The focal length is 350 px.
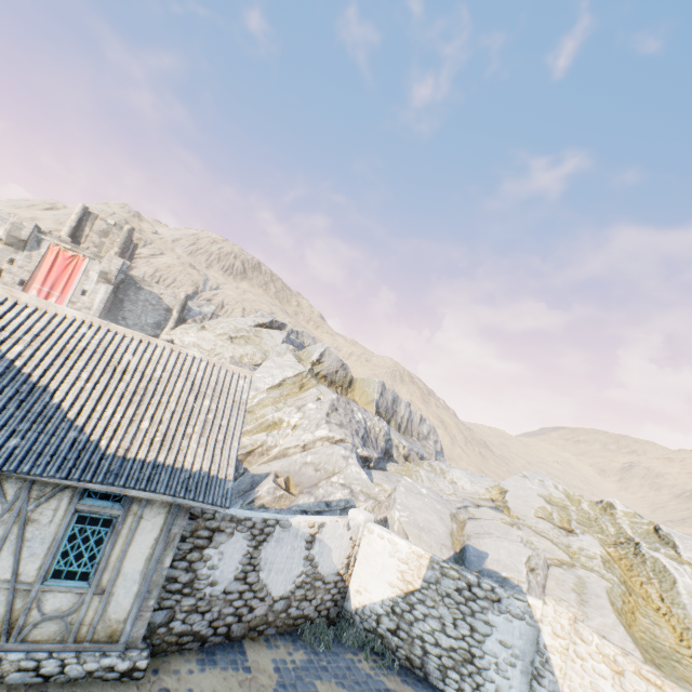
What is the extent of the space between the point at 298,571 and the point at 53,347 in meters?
8.47

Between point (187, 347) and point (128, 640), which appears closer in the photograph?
point (128, 640)

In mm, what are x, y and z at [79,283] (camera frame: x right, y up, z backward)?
(-26215, 6115, -34031)

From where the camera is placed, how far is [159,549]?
282 inches

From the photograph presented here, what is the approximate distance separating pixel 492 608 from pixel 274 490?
1019cm

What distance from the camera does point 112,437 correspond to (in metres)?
7.14

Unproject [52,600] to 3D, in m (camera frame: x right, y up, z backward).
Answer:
(-5.42, -4.70, -6.39)

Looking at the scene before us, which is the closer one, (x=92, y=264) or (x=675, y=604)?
(x=675, y=604)

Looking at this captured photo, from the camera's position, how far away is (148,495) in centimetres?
686

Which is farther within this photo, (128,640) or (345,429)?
(345,429)

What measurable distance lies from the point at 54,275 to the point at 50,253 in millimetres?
2090

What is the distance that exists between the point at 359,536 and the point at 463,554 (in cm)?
378

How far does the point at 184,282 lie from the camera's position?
75.3 metres

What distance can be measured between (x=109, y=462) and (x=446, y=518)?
39.8 feet

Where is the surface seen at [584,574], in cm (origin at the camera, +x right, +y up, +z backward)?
(820, -787, -1191)

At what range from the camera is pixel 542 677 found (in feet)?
27.6

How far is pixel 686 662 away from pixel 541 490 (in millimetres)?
9819

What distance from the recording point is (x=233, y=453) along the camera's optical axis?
836 cm

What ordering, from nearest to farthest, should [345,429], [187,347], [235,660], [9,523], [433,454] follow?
1. [9,523]
2. [235,660]
3. [345,429]
4. [433,454]
5. [187,347]

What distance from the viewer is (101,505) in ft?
22.3

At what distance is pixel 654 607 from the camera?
1104 centimetres

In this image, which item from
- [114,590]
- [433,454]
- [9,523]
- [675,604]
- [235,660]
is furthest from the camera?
[433,454]

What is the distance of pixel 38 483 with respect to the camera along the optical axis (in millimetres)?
6395
